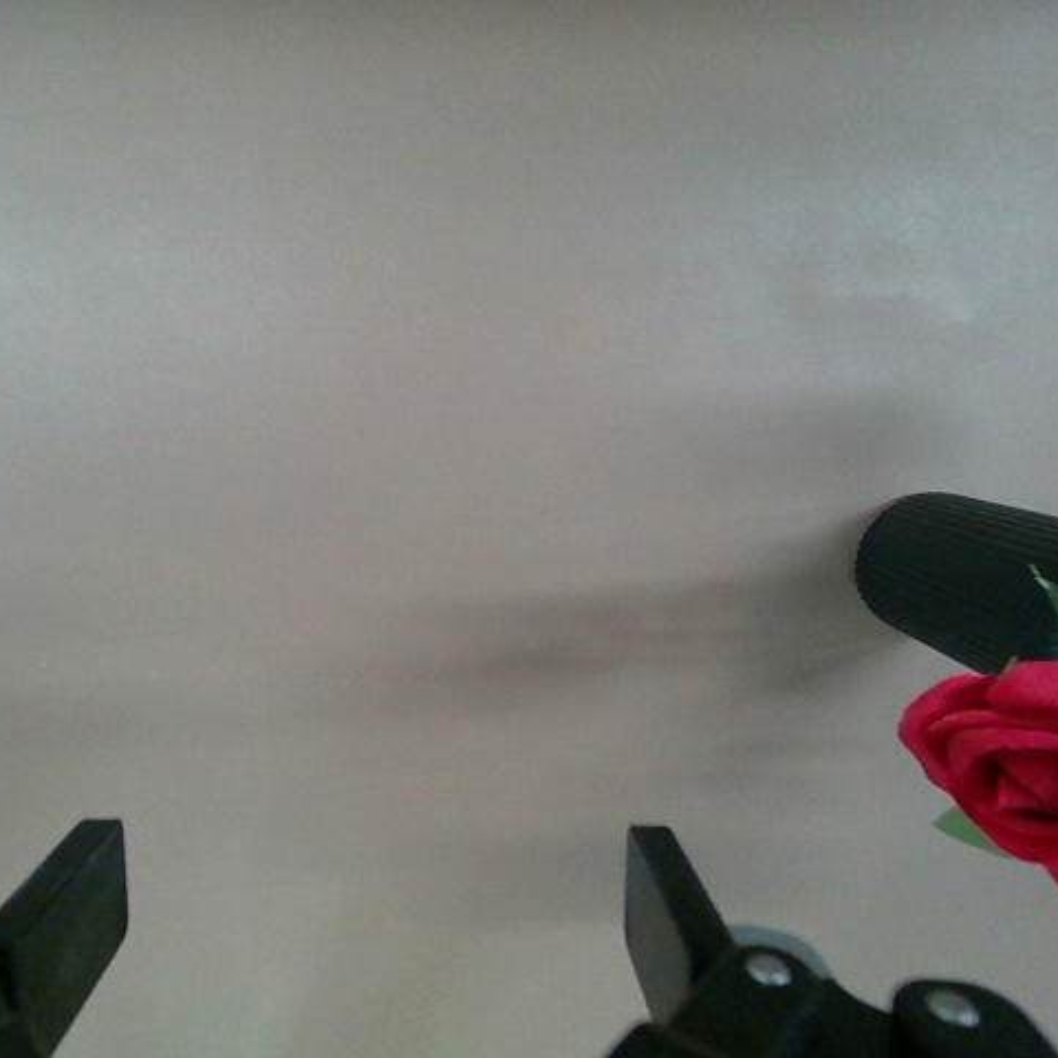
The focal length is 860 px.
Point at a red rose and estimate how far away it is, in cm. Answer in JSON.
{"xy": [1028, 759], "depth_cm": 23.1}
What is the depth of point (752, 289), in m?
0.545
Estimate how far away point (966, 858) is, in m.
0.616
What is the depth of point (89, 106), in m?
0.523
